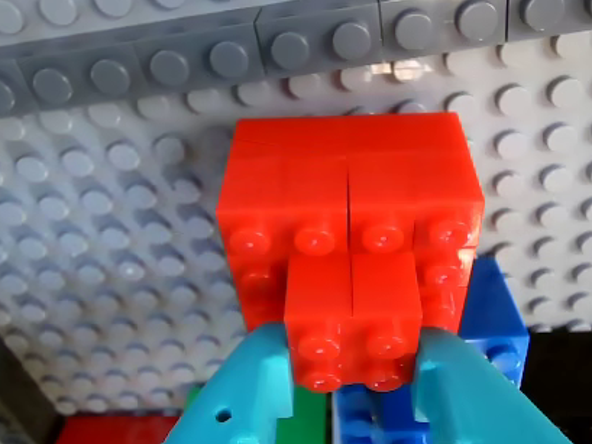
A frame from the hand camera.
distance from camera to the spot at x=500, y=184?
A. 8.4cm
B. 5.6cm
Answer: A.
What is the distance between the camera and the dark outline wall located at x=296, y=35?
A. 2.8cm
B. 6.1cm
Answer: B.
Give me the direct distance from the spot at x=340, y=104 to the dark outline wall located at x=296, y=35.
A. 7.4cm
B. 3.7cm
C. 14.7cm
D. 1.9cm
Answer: D.
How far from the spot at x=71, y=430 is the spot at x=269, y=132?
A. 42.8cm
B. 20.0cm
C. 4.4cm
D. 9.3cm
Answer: D.
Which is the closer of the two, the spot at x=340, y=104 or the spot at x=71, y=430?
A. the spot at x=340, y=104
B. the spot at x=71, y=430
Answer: A.
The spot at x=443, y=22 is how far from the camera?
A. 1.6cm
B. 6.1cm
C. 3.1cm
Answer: B.
